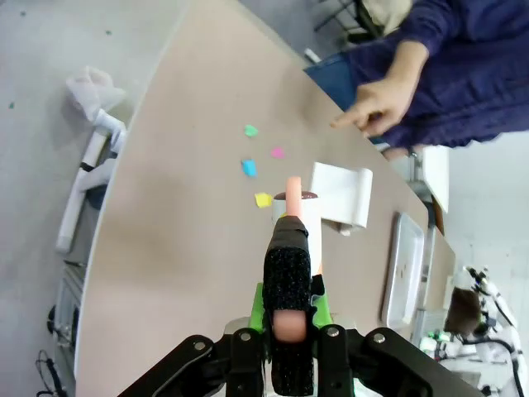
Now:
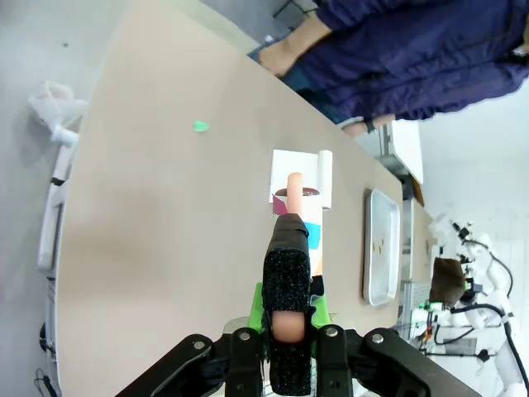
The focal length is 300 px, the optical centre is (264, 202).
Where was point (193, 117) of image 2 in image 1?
[244, 121]
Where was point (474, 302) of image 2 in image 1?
[486, 335]
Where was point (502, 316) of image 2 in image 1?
[511, 352]
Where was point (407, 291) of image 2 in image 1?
[419, 319]
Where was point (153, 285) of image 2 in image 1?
[186, 284]
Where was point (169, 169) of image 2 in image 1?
[216, 170]
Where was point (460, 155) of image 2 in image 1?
[485, 187]
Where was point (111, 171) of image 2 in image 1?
[159, 164]
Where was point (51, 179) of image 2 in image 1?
[80, 164]
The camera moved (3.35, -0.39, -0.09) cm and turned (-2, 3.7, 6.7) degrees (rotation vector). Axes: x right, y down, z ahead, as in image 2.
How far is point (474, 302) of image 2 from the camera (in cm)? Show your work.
In image 1: (486, 335)
Lens distortion: too large to triangulate
Depth ~ 86.8 cm
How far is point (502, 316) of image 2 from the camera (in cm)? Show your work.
In image 1: (511, 352)
Lens distortion: too large to triangulate
Depth ~ 78.0 cm
